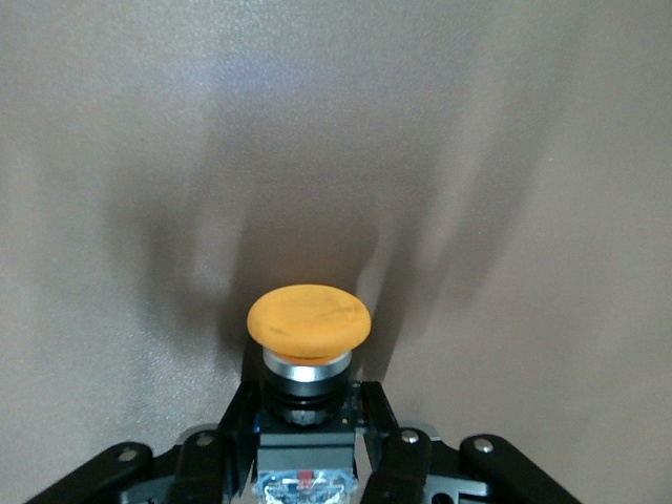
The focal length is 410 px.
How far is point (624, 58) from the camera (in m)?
0.139
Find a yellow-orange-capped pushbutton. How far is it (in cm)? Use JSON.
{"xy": [309, 324], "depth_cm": 12.4}
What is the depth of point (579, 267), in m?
0.165
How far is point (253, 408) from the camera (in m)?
0.146
